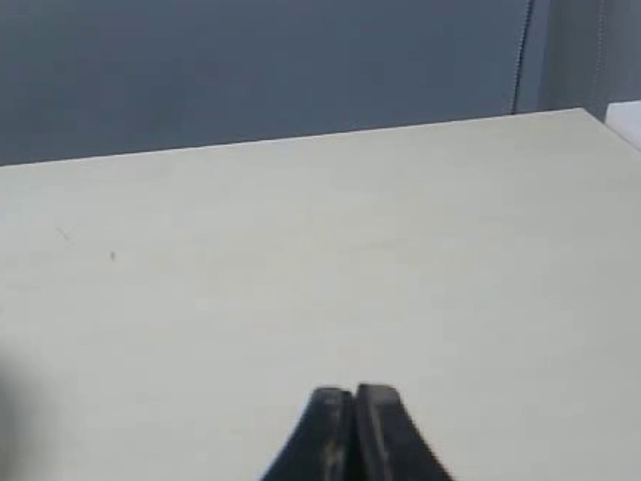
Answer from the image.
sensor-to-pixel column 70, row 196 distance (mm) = 603
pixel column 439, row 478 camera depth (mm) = 86
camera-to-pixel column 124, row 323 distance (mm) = 455
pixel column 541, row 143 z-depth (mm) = 643
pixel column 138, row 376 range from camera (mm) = 414
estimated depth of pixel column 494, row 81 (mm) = 1015
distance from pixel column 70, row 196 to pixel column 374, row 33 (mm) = 487
